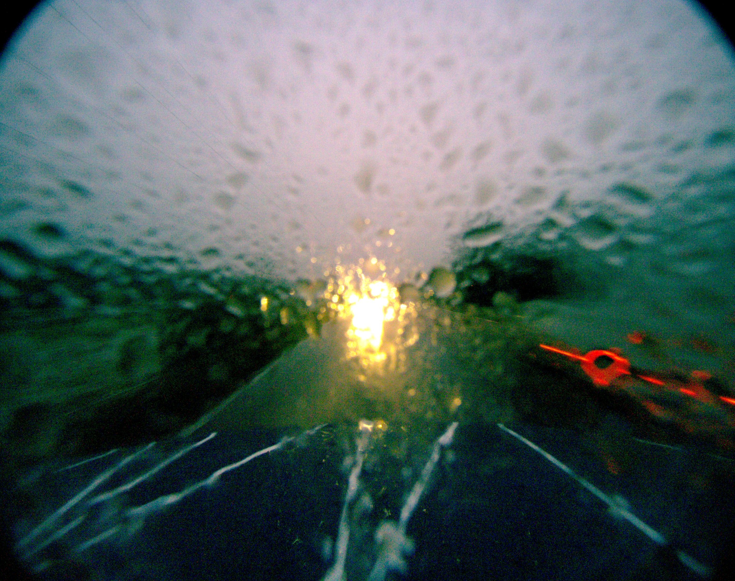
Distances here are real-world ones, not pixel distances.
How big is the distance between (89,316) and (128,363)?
51.8m

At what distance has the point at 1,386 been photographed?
14453mm

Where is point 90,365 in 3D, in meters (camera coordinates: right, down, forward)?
(-19.97, 5.16, 18.54)

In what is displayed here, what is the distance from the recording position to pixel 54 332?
1335 inches

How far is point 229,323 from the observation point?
38.4 ft

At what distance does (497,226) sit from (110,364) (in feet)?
136

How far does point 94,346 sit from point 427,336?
3303cm

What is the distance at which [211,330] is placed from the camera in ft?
34.9

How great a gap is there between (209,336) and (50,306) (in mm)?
114433

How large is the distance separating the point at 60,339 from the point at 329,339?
38.3 meters

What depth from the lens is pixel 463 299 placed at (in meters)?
32.9

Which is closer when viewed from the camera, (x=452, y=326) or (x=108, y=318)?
(x=452, y=326)

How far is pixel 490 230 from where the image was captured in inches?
1309

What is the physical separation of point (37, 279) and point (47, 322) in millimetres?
60361

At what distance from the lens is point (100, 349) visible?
23.9 metres

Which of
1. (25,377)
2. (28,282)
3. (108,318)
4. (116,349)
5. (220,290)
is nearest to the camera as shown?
(220,290)

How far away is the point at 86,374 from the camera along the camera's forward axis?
54.1 feet

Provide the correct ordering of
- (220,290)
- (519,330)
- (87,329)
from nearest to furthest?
(519,330) < (220,290) < (87,329)

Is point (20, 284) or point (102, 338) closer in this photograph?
point (102, 338)

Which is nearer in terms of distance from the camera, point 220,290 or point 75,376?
point 220,290

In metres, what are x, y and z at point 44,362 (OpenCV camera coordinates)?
(-24.55, 5.22, 19.53)

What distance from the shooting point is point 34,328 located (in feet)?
122

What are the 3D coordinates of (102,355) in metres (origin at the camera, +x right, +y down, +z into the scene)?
(-22.10, 5.16, 21.42)
